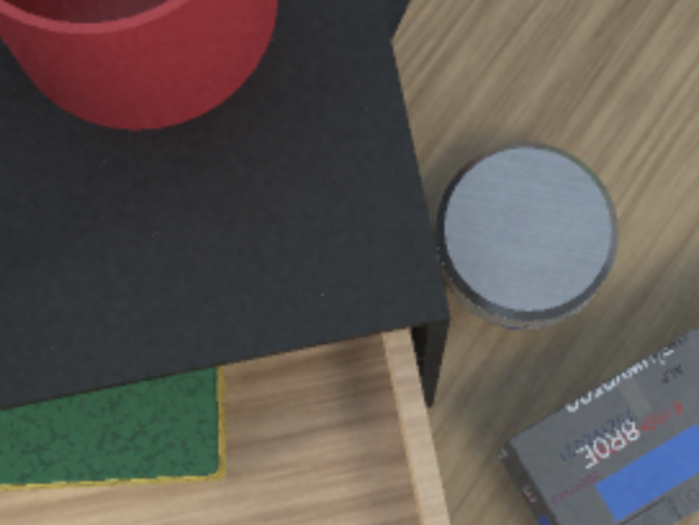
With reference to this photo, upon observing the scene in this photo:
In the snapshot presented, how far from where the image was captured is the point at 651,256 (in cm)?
80.9

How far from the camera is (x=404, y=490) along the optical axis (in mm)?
613

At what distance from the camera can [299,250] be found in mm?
549

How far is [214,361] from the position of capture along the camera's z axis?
54.3 centimetres
